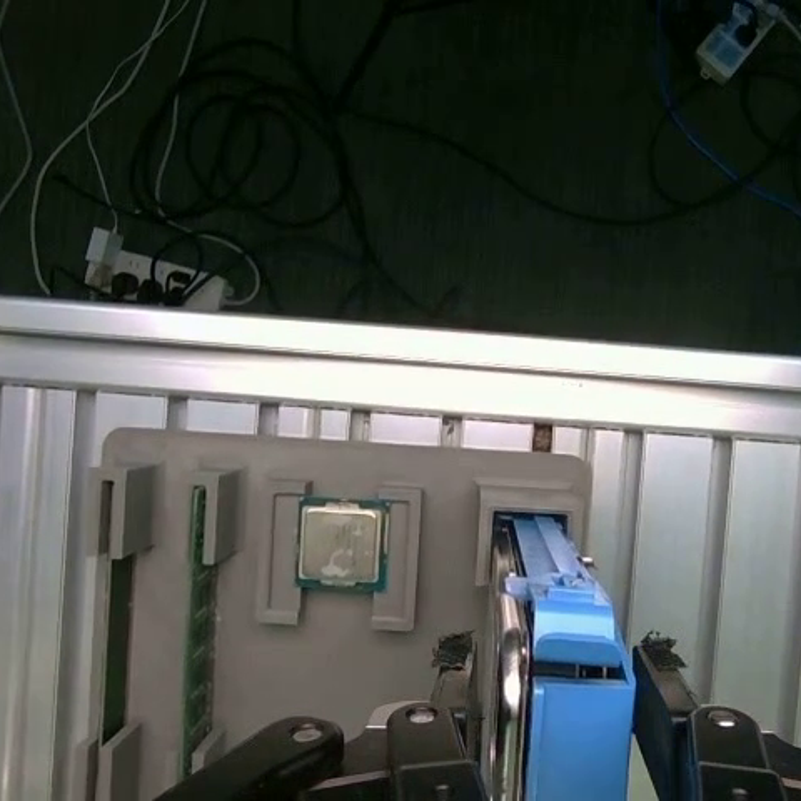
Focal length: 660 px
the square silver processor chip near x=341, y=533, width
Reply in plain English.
A grasp on the square silver processor chip near x=341, y=533 requires a jaw opening of about 0.035 metres.
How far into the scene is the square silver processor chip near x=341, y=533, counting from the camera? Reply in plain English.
Seen from the camera, the square silver processor chip near x=341, y=533 lies at a depth of 0.267 metres.
